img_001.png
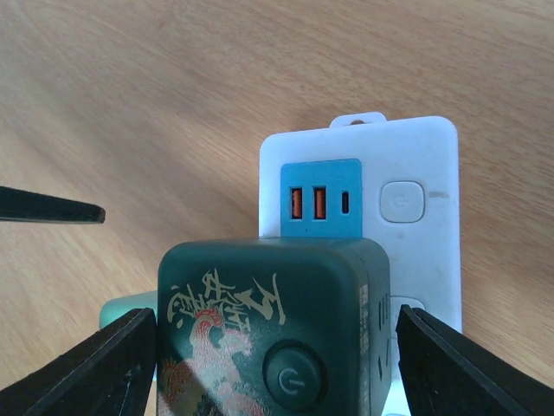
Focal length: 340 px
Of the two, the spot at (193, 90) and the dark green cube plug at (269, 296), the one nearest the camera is the dark green cube plug at (269, 296).
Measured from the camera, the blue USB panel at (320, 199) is 136 mm away.
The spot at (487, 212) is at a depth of 137 mm.
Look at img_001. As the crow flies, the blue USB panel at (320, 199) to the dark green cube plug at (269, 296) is 66 mm.
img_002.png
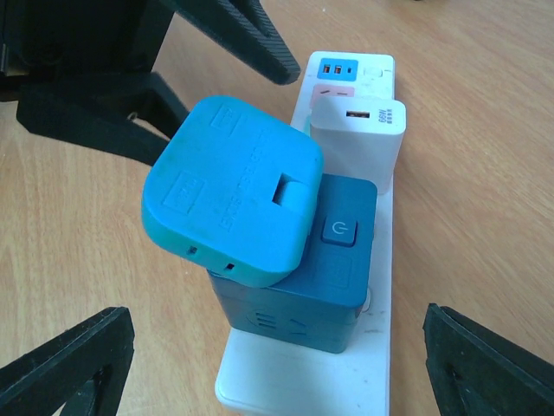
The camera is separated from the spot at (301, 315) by 130 mm.
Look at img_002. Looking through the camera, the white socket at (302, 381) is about 152 mm away.
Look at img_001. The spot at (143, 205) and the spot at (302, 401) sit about 175 mm from each other.
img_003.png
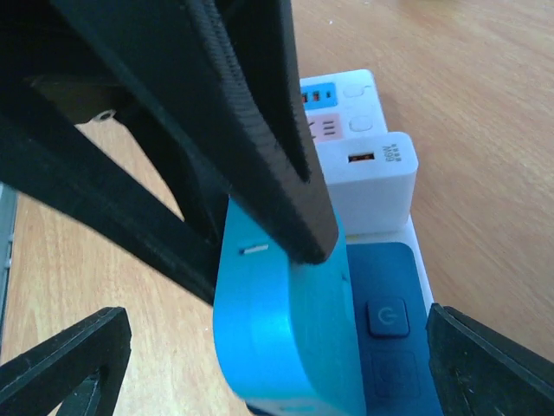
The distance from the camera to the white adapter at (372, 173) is 159 mm.
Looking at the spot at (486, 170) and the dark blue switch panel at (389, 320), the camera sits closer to the dark blue switch panel at (389, 320).
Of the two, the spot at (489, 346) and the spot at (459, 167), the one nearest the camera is the spot at (489, 346).
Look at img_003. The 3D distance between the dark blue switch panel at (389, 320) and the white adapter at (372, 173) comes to 73 mm.
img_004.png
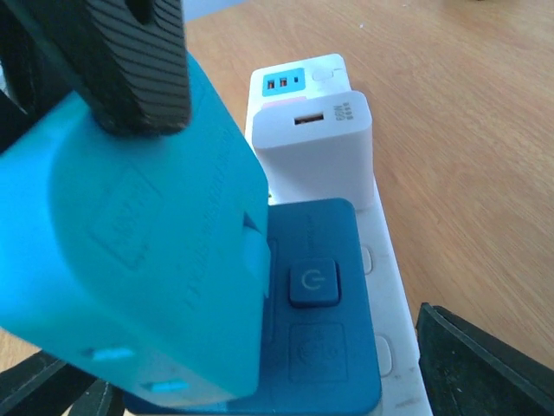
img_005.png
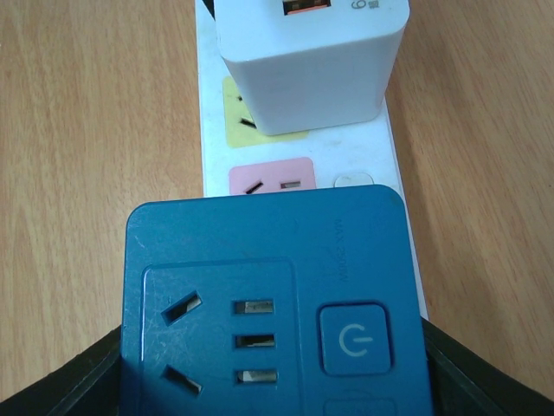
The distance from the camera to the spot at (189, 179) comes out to 172 mm.
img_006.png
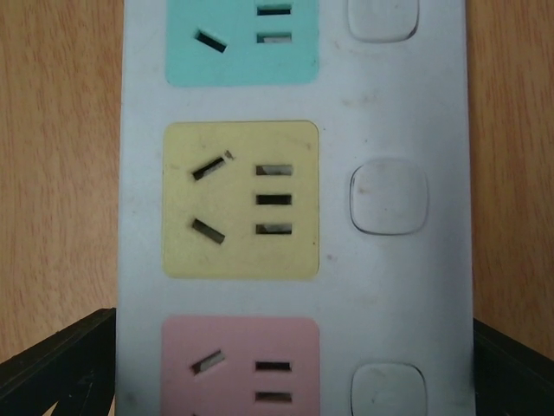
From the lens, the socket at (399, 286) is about 72 mm away.
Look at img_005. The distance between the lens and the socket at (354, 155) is 132 mm.
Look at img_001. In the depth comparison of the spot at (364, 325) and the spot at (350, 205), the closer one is the spot at (364, 325).
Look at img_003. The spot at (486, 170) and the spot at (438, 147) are 38 mm apart.
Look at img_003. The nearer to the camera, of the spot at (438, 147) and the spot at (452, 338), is the spot at (452, 338).
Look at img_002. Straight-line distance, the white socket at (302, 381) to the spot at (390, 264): 78 mm.
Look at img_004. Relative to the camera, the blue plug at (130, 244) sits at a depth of 43 mm.
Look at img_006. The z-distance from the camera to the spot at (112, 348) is 89 mm.
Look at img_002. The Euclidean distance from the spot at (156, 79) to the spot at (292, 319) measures 130 mm.
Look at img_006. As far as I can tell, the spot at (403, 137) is 73 mm from the camera.
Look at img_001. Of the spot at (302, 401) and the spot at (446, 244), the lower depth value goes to the spot at (302, 401).
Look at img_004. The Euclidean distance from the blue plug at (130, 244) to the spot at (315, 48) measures 366 mm.
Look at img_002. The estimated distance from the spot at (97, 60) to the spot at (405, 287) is 203 mm.
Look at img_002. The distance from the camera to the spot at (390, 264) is 188 mm.
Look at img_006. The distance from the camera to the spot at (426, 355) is 71 mm.
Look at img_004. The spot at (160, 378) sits 52 mm from the camera.
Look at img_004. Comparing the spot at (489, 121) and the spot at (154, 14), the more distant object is the spot at (489, 121).
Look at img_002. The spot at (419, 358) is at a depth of 184 mm.
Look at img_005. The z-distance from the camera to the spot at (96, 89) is 192 mm.
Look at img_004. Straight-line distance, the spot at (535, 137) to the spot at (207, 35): 390 mm.
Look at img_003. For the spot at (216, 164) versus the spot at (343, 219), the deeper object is the spot at (343, 219).
